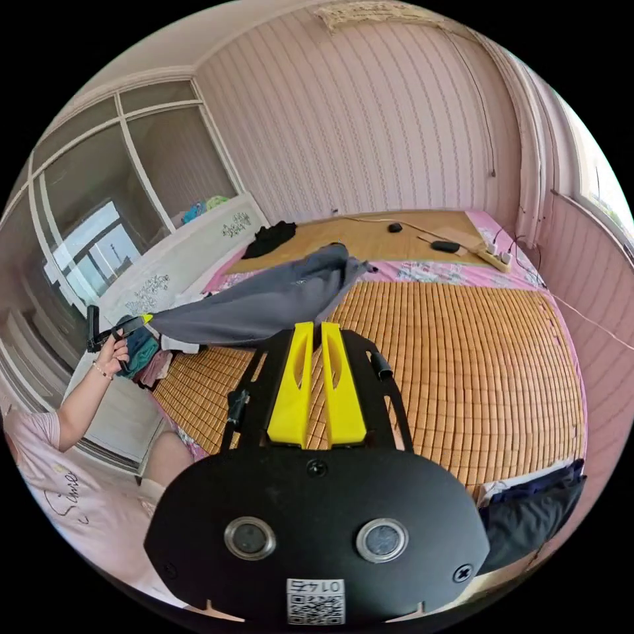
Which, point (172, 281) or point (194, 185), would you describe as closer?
point (172, 281)

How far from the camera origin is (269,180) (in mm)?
1499

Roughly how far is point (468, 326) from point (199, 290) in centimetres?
167.8

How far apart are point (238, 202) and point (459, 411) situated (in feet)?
7.20

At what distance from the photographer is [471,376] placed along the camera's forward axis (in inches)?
14.99

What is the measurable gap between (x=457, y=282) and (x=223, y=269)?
1.64 metres

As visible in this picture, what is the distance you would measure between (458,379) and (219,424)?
0.72 meters

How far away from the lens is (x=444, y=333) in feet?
1.61

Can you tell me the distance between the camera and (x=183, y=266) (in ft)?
3.94

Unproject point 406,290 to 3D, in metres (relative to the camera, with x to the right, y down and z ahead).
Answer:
(0.349, -0.123, 0.666)

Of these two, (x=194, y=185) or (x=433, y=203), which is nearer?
(x=433, y=203)

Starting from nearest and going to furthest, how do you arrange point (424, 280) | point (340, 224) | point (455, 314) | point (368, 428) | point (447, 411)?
point (368, 428) → point (447, 411) → point (455, 314) → point (424, 280) → point (340, 224)

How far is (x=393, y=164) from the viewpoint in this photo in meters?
1.05

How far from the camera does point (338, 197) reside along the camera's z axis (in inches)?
57.01

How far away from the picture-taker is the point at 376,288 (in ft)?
2.40

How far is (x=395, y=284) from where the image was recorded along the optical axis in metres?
0.71

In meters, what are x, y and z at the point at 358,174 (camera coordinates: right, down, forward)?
(0.348, -1.221, 1.220)

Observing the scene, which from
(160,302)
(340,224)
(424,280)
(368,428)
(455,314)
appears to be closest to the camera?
(368,428)

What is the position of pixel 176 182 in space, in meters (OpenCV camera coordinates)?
(-1.667, -1.661, 1.426)

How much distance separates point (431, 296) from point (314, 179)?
149.5cm

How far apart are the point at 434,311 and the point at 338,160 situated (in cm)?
145.9

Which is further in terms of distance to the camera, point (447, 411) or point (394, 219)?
point (394, 219)

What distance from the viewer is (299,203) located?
161.9 cm
